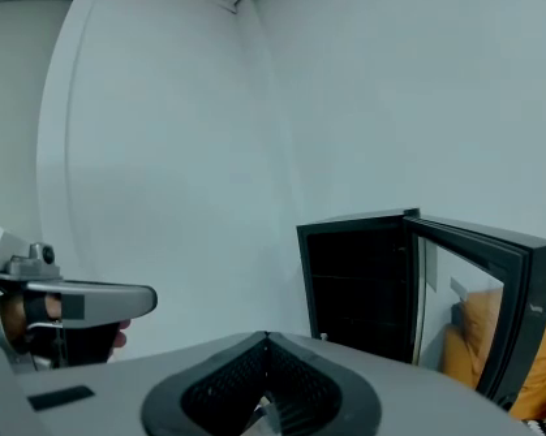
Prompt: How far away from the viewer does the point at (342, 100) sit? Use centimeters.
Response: 83.4 centimeters from the camera.

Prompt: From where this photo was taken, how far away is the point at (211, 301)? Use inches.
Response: 29.5 inches.

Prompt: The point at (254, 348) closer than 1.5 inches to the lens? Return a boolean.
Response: false

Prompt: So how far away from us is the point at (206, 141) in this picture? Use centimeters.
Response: The camera is 83.4 centimeters from the point at (206, 141).

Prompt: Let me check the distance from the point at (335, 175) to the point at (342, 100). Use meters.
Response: 0.354 meters or so.

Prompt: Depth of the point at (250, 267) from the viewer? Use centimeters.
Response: Somewhere near 93.2 centimeters.

